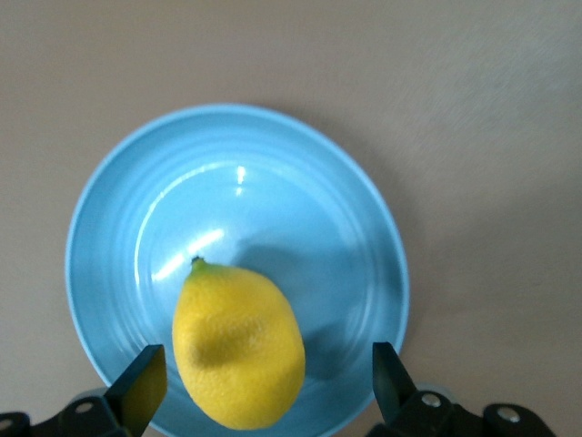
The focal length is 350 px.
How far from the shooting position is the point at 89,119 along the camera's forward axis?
22.5 cm

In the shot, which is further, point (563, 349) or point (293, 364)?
point (563, 349)

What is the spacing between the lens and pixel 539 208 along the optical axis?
0.597 ft

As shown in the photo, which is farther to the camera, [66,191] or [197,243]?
[66,191]

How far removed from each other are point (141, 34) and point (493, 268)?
24.5 cm

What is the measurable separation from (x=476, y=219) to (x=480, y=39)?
9.2cm

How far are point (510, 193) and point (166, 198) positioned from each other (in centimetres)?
19.2

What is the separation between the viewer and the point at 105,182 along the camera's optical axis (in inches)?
7.74

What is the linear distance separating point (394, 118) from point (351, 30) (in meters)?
0.053

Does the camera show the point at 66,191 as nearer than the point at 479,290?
No

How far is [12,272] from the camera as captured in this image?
254 millimetres

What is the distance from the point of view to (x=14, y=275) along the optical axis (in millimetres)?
254

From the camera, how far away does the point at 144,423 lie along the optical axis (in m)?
0.127

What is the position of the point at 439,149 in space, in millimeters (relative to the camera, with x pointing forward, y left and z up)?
(188, -78, 38)

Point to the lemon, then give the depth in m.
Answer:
(237, 345), 0.155 m

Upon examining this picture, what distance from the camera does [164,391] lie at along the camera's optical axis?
146mm

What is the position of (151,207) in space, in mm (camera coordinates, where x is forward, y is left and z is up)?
(213, 86, 8)

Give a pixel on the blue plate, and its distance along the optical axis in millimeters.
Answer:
(274, 183), 196 millimeters

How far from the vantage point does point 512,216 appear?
0.607ft
